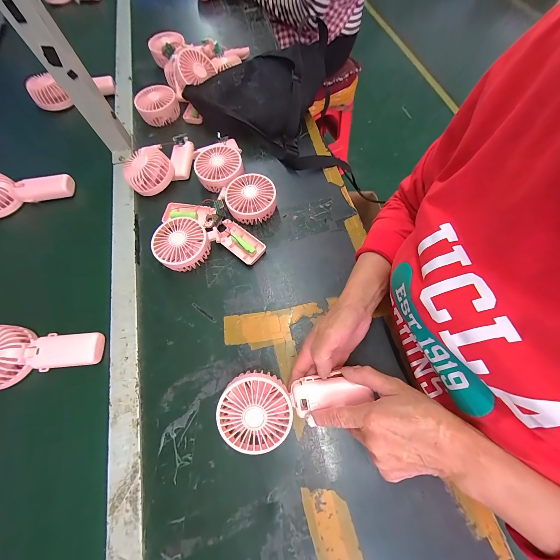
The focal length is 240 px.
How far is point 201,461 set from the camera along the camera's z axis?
30.3 cm

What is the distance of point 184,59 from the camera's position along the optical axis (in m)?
0.470

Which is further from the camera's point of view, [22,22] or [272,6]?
[272,6]

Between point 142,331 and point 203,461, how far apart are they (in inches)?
7.86

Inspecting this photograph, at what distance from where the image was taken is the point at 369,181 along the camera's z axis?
1.378 metres

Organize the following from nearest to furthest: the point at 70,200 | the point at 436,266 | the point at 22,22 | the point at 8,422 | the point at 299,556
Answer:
the point at 436,266 → the point at 299,556 → the point at 22,22 → the point at 8,422 → the point at 70,200

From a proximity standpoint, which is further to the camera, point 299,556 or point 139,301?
point 139,301

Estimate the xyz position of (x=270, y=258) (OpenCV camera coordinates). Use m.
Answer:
(-0.016, -0.036, 0.406)

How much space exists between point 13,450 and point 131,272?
329 millimetres

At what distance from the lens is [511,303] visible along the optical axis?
17.9 centimetres

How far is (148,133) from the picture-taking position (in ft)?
1.736

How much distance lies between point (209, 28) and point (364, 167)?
3.253 ft

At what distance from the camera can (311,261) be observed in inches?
15.86

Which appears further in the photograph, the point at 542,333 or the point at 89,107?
the point at 89,107

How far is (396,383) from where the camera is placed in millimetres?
249

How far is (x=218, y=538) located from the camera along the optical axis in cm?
27.3

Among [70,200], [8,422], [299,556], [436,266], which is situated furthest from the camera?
[70,200]

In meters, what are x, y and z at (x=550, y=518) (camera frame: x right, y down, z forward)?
(0.203, 0.179, 0.178)

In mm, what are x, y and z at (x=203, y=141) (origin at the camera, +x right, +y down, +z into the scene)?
(-161, -292, 499)

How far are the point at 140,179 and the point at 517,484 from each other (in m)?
0.604

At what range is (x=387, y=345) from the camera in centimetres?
34.7

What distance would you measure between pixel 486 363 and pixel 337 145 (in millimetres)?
1272

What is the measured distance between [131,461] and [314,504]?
23.3 cm
